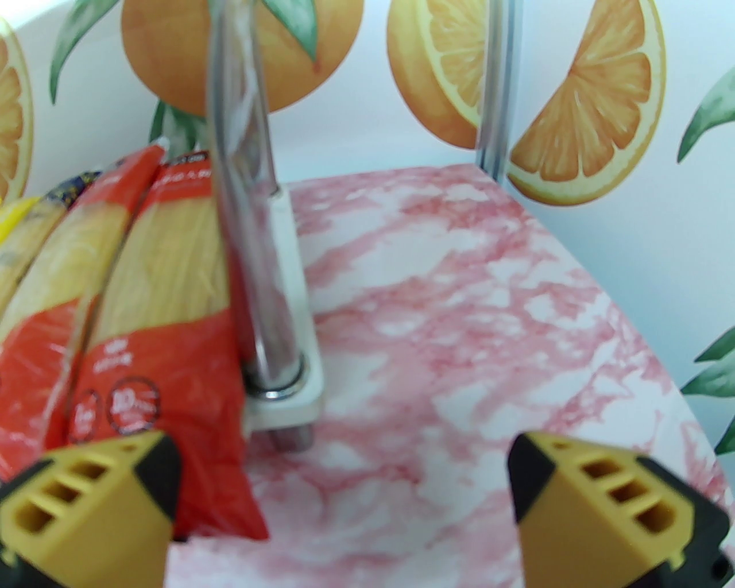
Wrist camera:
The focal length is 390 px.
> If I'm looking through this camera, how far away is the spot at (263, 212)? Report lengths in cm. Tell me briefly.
10.3 centimeters.
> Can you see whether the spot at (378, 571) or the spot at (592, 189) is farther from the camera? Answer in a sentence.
It's the spot at (592, 189).
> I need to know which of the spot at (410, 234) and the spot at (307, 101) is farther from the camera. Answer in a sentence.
The spot at (307, 101) is the farther one.
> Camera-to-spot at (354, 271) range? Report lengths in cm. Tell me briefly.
30.9 centimeters.
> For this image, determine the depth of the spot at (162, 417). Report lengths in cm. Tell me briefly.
Around 9.8 centimeters.
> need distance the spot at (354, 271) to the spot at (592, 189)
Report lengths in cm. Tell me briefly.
About 26.5 centimeters.
